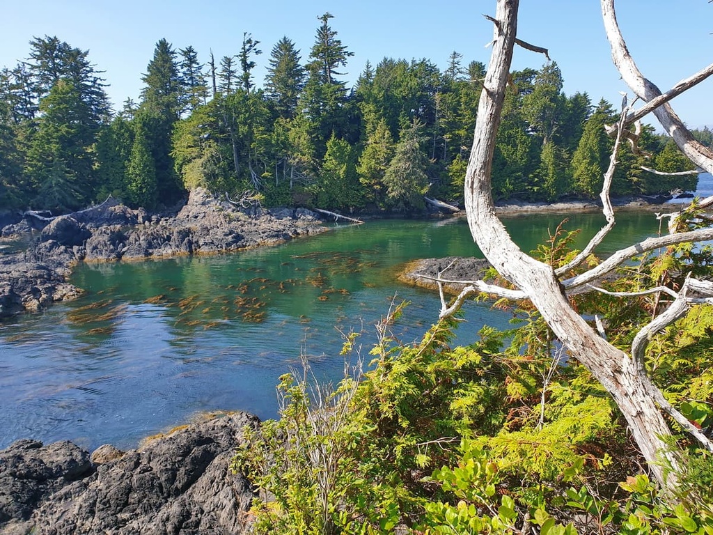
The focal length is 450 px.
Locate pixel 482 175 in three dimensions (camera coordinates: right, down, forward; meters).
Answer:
(1.13, -0.83, 4.09)

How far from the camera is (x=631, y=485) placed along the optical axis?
2.50 meters

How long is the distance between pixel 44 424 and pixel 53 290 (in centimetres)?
1328

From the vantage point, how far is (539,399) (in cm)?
485

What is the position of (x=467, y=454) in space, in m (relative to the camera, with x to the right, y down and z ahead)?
(0.69, 1.16, 2.82)

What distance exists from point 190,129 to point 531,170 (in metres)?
36.9

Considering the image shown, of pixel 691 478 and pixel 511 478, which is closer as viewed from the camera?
pixel 691 478

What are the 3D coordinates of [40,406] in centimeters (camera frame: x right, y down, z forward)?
(-769, 338, 1102)

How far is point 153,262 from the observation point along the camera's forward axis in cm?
2861

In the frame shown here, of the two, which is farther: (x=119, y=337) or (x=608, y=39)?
(x=119, y=337)

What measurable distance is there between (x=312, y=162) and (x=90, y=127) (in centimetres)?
2222

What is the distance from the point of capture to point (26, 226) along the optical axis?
123ft

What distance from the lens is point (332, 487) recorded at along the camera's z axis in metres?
3.58

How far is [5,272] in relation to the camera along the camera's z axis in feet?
74.5

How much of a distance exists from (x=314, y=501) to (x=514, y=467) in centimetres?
154

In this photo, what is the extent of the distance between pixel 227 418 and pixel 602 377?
24.7 feet

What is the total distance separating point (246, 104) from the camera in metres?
42.6

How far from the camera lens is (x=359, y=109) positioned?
170ft

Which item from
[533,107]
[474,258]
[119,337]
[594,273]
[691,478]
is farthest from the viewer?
[533,107]

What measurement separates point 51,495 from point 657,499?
7.59 meters

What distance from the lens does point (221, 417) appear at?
962cm

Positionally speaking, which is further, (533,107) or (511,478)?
(533,107)

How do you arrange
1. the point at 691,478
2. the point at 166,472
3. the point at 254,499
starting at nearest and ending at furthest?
the point at 691,478
the point at 254,499
the point at 166,472
